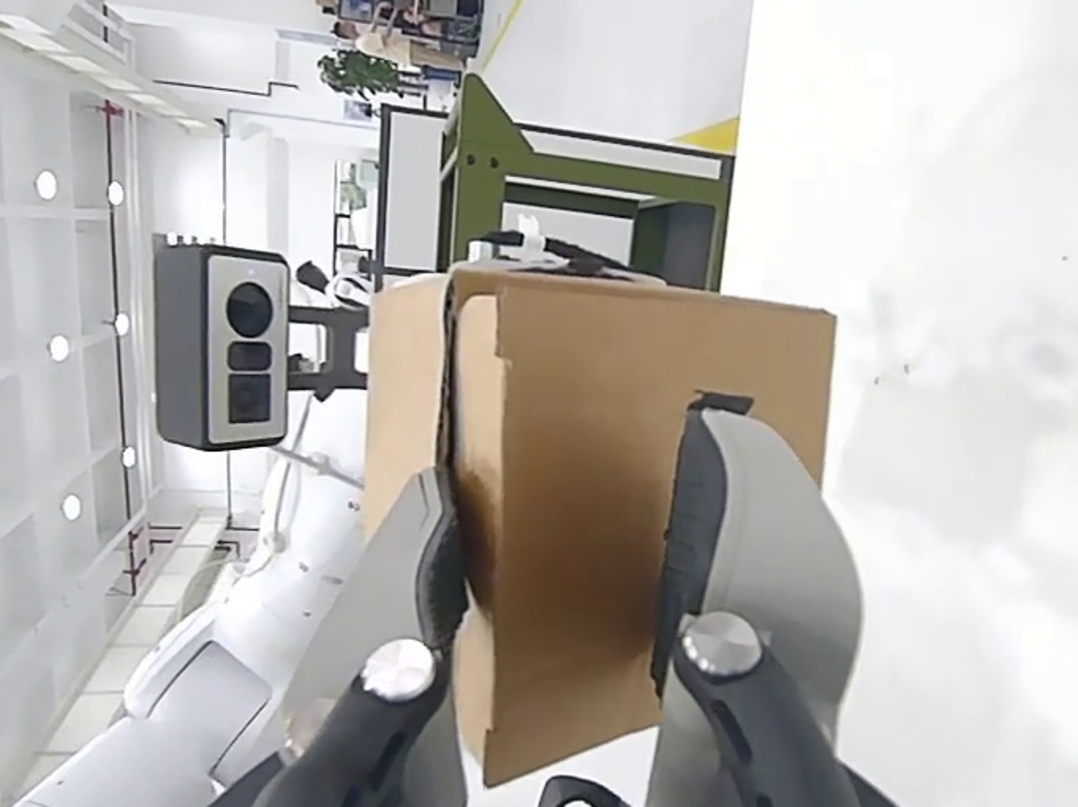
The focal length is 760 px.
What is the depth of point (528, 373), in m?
0.121
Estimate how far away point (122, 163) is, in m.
6.039
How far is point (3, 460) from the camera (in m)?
5.154
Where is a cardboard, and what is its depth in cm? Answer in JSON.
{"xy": [574, 376], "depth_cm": 12.6}
